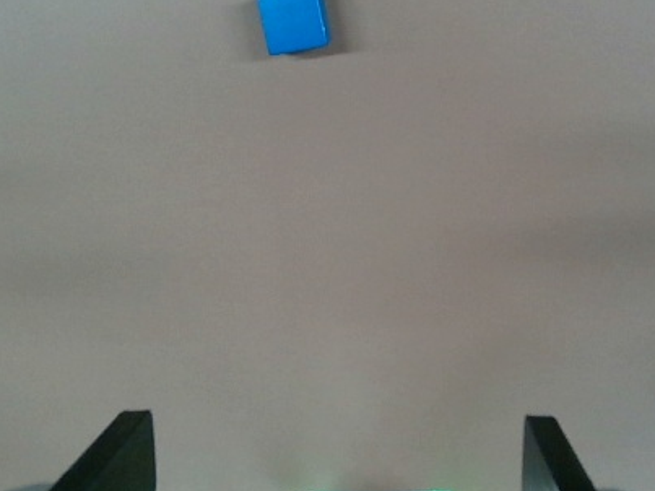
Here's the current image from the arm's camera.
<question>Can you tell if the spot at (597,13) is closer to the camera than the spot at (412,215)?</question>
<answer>Yes.</answer>
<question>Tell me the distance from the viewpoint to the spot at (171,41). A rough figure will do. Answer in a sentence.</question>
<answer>The spot at (171,41) is at a depth of 57 cm.</answer>
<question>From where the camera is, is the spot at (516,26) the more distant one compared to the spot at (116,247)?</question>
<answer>No.</answer>
